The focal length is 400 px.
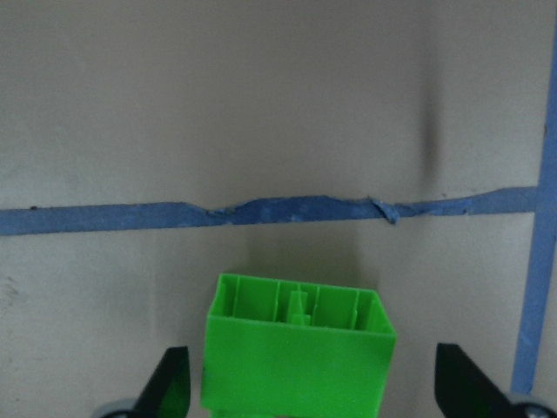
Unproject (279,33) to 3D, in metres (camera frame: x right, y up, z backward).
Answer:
(0.000, 0.060, -0.137)

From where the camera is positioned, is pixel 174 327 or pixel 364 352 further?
pixel 174 327

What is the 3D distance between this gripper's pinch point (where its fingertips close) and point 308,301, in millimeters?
24

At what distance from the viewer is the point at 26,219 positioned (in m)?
0.154

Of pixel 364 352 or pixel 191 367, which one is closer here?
pixel 364 352

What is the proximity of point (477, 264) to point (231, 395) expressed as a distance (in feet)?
0.351

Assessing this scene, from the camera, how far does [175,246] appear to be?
0.517ft

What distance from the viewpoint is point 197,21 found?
0.136 meters

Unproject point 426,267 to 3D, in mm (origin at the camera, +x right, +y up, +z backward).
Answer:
(59, -23, -162)

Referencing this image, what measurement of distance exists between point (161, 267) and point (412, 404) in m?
0.126

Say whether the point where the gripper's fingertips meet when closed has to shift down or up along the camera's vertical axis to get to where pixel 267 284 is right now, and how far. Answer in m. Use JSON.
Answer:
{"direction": "up", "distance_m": 0.029}

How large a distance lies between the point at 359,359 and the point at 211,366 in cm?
4.9

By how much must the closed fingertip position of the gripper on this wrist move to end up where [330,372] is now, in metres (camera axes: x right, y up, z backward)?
(0.005, 0.004, 0.026)

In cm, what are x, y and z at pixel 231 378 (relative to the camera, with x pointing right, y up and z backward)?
(-1.6, -5.6, -13.5)

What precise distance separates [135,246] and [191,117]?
0.055m

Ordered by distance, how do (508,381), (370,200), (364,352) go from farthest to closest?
(508,381) → (370,200) → (364,352)

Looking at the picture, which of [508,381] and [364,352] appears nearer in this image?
[364,352]

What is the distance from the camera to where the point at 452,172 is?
152 mm

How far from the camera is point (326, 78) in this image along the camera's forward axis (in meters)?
0.142

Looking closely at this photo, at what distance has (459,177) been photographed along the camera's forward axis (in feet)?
0.499

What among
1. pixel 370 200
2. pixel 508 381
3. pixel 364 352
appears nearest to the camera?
pixel 364 352

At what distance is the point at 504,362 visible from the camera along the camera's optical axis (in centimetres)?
17.5

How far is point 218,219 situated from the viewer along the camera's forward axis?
15.5 cm

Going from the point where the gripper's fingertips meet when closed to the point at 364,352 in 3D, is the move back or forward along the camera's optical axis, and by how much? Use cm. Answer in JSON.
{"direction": "back", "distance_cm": 2.7}

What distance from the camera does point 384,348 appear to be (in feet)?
0.435

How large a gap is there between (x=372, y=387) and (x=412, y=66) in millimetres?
110
